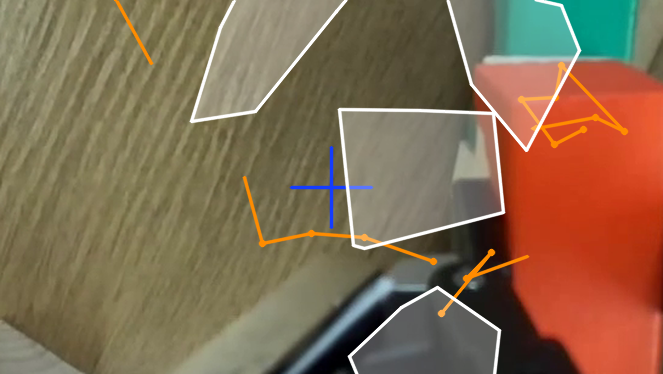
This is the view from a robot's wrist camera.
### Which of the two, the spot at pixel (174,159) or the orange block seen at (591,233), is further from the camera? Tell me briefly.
The spot at pixel (174,159) is farther.

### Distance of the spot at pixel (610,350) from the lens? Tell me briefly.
Approximately 160 millimeters.

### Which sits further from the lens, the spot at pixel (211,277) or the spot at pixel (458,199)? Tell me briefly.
The spot at pixel (211,277) is further.

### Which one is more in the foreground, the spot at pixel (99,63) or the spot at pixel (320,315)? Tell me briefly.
Closer: the spot at pixel (320,315)

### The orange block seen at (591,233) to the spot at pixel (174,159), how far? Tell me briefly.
Straight line: 105 millimeters.

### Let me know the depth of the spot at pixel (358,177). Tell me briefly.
Somewhere near 223 millimeters.

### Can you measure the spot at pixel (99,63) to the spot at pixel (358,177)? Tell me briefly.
~66 millimeters

